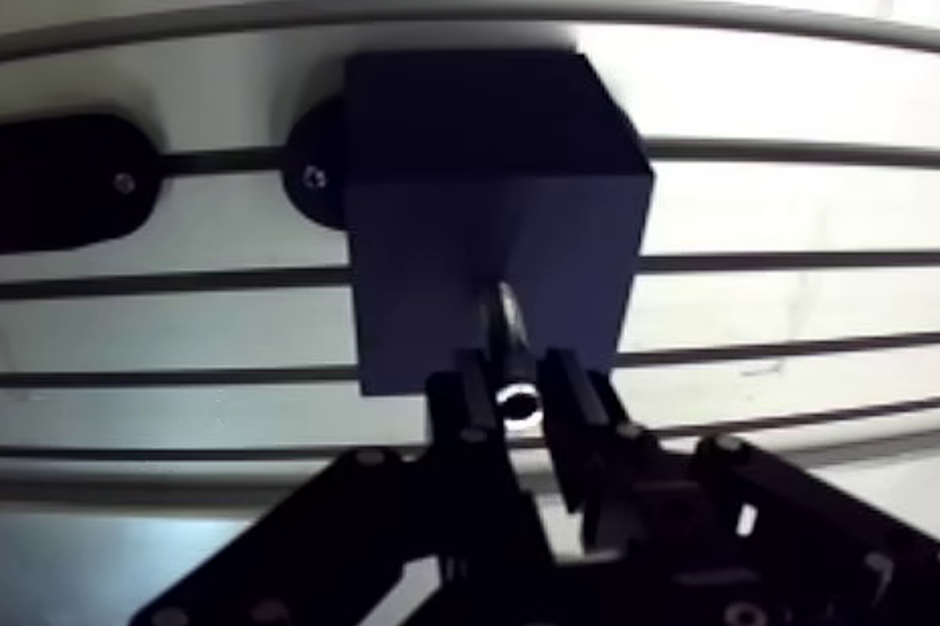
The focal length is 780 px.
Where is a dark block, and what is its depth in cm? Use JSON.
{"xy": [498, 178], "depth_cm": 17.9}
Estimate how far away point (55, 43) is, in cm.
23.0
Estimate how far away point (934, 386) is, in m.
0.334
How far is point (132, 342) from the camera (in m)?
0.305
